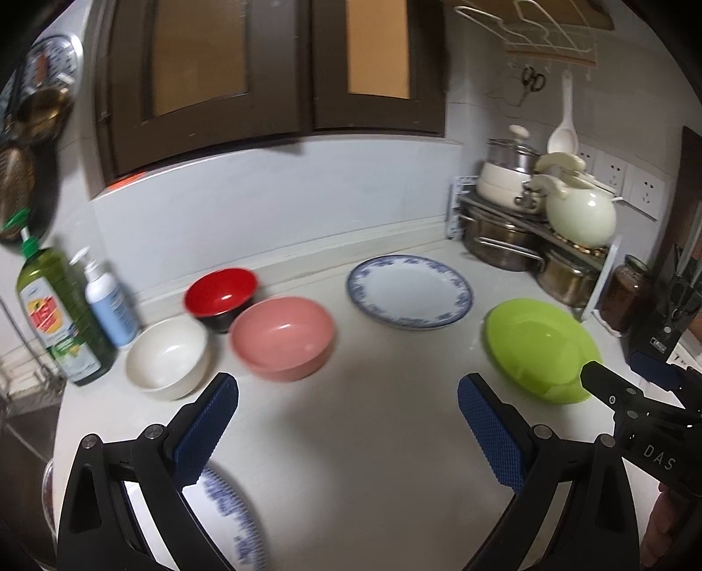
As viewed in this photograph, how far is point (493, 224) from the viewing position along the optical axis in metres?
0.486

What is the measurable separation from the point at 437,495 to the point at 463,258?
1.625 feet

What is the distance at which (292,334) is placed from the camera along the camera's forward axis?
1.159 feet

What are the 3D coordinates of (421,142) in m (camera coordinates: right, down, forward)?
(0.153, -0.322, 0.475)

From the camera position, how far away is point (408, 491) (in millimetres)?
199

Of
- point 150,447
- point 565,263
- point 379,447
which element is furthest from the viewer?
point 565,263

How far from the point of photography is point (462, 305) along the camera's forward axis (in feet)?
1.336

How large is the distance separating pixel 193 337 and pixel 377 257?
1.201 feet

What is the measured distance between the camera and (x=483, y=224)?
20.03 inches

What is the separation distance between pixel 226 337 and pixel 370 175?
37.9 cm

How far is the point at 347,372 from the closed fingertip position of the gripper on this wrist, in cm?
20.1

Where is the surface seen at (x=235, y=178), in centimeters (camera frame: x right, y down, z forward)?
(-17.4, -18.6, 36.3)

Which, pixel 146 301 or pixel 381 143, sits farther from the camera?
pixel 381 143

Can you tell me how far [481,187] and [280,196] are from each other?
42.0 cm

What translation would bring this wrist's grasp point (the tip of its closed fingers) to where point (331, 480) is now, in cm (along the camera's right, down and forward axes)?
(-1.5, 13.7, 8.2)

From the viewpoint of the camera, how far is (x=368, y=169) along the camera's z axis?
0.461 m

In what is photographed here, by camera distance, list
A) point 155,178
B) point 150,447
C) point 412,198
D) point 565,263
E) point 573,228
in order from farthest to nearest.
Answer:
1. point 412,198
2. point 565,263
3. point 573,228
4. point 155,178
5. point 150,447

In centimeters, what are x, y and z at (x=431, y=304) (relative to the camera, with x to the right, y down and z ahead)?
(13.8, 0.9, 42.9)

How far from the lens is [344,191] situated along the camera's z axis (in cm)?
46.5

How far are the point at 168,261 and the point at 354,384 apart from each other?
1.157 feet

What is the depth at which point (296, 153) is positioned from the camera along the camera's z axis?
387 mm

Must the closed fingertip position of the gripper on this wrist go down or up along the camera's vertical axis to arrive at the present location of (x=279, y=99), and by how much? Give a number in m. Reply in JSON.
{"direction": "up", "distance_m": 0.315}

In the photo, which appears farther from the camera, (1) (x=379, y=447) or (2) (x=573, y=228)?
(2) (x=573, y=228)

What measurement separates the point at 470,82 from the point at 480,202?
0.306 metres

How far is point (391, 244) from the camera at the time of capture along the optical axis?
0.565 meters

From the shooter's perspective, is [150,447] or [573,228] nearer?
[150,447]

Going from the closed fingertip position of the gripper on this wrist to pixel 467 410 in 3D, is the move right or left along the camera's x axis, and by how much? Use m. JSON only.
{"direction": "right", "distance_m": 0.047}
